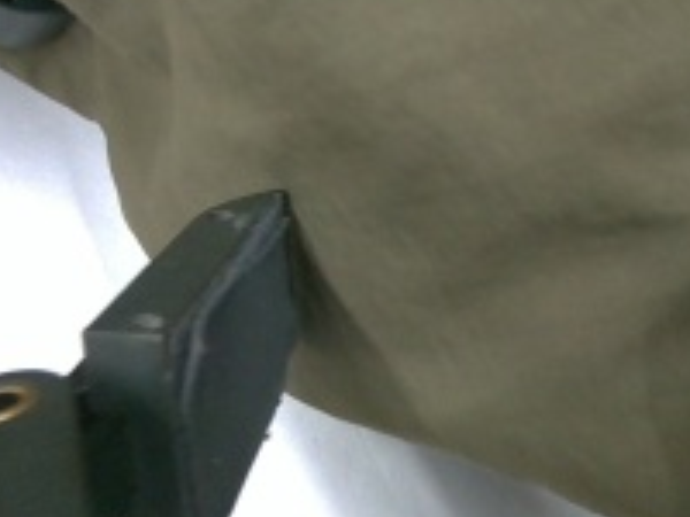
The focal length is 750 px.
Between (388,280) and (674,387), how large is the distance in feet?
0.13

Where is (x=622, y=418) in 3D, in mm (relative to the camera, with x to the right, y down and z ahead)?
(35, 20, 92)

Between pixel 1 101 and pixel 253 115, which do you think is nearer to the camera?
pixel 253 115

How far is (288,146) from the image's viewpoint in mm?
95

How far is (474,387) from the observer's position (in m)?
0.10

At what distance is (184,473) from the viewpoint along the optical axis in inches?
2.82

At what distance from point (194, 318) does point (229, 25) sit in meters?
0.04

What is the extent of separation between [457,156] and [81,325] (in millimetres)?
104

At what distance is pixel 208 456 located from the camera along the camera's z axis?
0.247 feet

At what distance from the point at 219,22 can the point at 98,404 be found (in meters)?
0.05

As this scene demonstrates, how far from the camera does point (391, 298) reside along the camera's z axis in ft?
0.32

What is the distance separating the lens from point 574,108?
0.08 m

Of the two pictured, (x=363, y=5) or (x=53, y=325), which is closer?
(x=363, y=5)

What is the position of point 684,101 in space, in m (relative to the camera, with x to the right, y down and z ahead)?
(0.040, -0.018, 0.082)

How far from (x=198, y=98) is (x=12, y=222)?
0.09 meters

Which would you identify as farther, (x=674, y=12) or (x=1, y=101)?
(x=1, y=101)

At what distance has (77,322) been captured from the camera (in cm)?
16.4

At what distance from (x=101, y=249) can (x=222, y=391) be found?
9.9 centimetres

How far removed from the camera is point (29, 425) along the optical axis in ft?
0.21

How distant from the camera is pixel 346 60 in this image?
86 millimetres

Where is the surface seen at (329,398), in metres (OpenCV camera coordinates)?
(-0.002, 0.020, 0.111)
